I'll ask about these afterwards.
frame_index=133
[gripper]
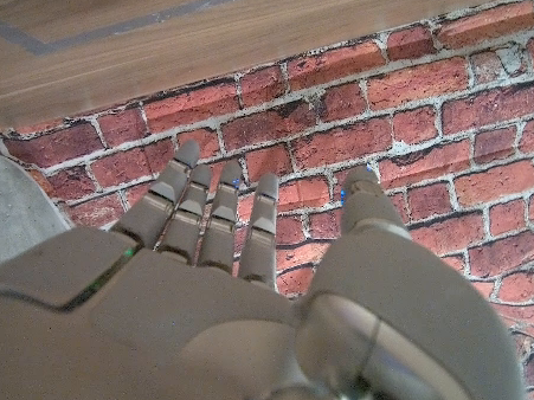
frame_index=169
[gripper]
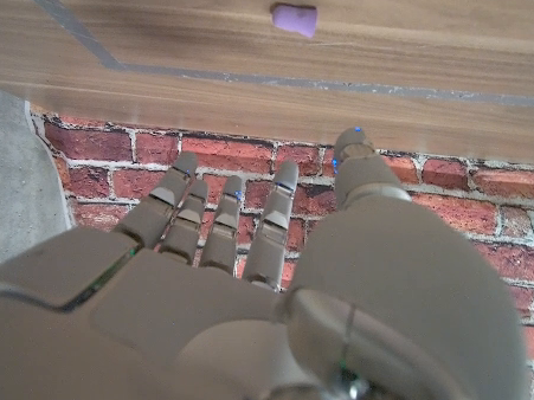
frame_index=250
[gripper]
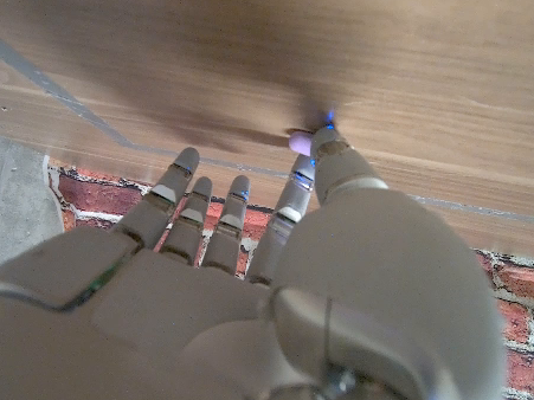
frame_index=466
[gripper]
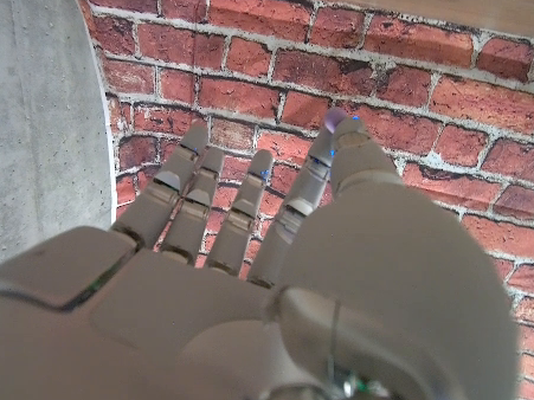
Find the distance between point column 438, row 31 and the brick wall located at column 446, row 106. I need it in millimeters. 117 mm
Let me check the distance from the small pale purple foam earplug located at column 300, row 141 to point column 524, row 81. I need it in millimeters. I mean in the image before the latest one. 82 mm
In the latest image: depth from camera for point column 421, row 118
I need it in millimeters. 513 mm
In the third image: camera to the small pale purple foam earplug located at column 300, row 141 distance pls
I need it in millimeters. 146 mm
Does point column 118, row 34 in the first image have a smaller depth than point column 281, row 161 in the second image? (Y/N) Y
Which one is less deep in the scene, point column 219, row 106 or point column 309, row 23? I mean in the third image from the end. point column 309, row 23
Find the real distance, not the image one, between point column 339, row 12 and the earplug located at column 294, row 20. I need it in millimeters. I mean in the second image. 28 mm
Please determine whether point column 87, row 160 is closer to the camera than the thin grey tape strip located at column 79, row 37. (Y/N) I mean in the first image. N
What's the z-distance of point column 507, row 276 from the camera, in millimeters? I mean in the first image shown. 583 mm
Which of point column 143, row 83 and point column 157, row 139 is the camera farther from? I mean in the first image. point column 157, row 139
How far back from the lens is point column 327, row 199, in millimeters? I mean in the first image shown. 525 mm
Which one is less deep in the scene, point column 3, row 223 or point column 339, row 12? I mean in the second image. point column 339, row 12
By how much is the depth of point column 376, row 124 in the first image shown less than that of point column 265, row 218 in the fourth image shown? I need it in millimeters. 104 mm
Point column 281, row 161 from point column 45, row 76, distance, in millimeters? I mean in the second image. 396 mm
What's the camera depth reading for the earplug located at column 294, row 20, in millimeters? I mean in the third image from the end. 159 mm
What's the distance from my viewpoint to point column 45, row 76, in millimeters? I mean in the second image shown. 288 mm
